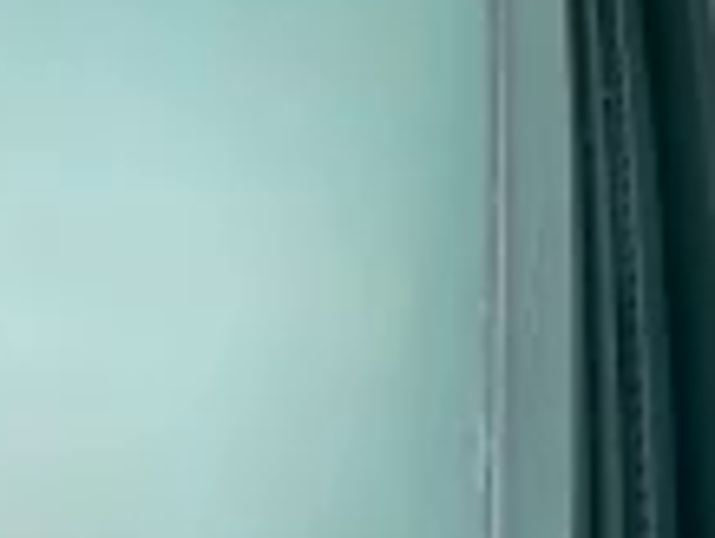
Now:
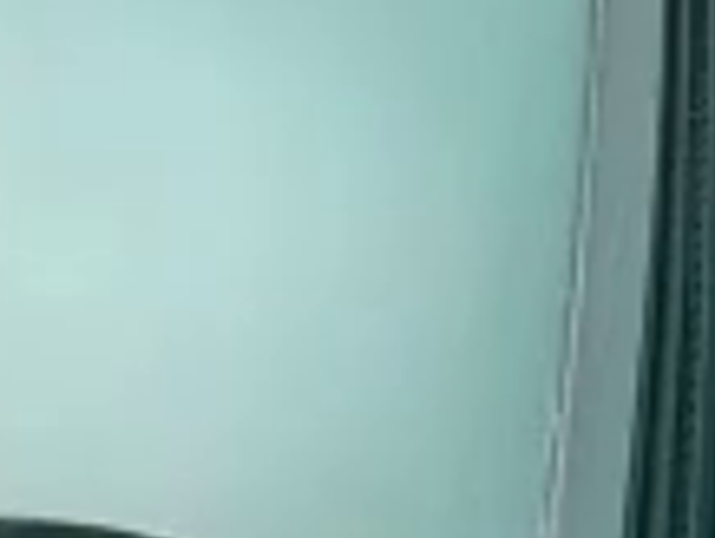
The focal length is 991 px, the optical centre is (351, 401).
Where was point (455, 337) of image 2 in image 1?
[348, 362]
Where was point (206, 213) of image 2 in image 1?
[2, 227]
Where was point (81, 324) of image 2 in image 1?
out of view
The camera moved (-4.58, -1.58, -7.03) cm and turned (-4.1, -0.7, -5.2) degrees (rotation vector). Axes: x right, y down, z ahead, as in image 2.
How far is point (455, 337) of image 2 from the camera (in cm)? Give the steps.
Match in image 1: (348, 362)
Lens distortion: small
With the camera's turn undone = (348, 362) rotated by (4.1, 0.7, 5.2) degrees = (367, 291)
Shift in x = 367 − 455 = -88 px
Pixels from centre = 367 − 351 = 16 px
Depth = (focal length × move right − pixels from centre × move ahead) ÷ shift = (991 × (-4.58) − 16 × (-7.03)) ÷ (-88) = (-4538.78 − (-112.48)) ÷ (-88) = -4426.3 ÷ (-88) = 50.3 cm
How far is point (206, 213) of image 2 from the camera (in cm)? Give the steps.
Match in image 1: (2, 227)
Lens distortion: too large to triangulate
Depth ≈ 37.1 cm
